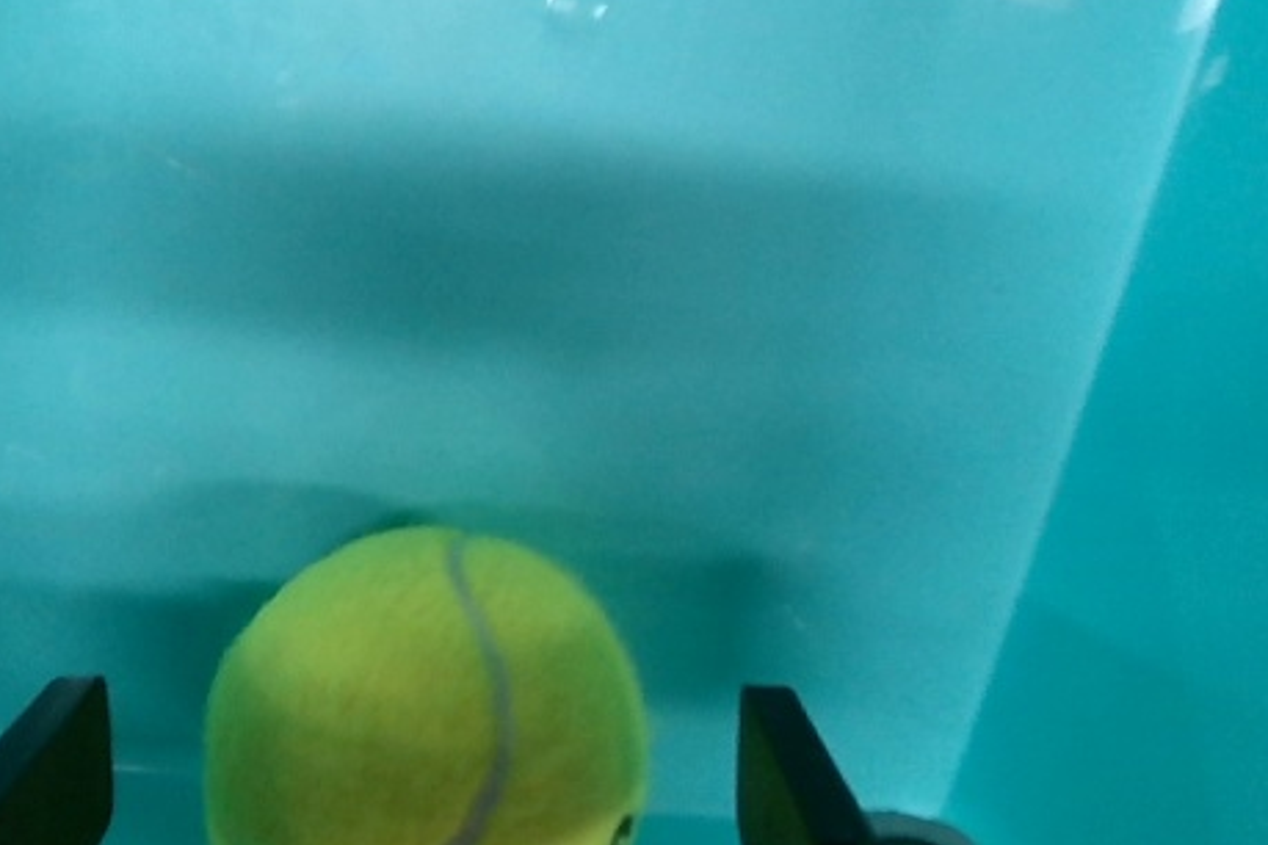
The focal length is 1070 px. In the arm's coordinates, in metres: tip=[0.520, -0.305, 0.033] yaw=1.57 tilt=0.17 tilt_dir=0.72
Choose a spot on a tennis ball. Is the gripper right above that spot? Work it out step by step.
Tennis ball: pixel (429, 746)
Where the gripper would land: (433, 710)
Offset right in the picture: about -0.001 m
Offset up in the picture: about 0.002 m
Picture right, in the arm's axes = (cos(yaw), sin(yaw)) = (cos(1.57), sin(1.57)) = (0.001, 1.000)
Picture up, in the arm's axes = (-sin(yaw), cos(yaw)) = (-1.000, 0.001)
Move = offset right * picture right + offset up * picture up = -0.001 * (0.001, 1.000) + 0.002 * (-1.000, 0.001) = (-0.002, -0.001) m
Goal = tip + move = (0.520, -0.305) + (-0.002, -0.001) = (0.518, -0.306) m
Distance to move = sqrt((-0.002)^2 + (-0.001)^2) = 0.002 m
Lined up (within 0.02 m)? 0.002 < 0.02, so yes
